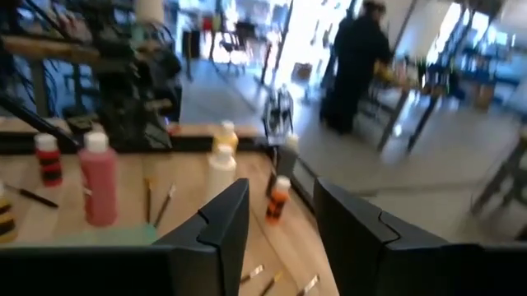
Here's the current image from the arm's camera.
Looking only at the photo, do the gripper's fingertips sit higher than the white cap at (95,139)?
No.
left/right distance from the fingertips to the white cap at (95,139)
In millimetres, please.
265 mm left, roughly.
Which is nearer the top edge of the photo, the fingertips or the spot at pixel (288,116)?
The spot at pixel (288,116) is nearer the top of the photo than the fingertips.
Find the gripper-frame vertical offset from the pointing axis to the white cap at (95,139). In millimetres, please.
The gripper should go 78 mm down.
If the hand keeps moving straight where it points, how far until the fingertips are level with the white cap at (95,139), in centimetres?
28.7 cm more.
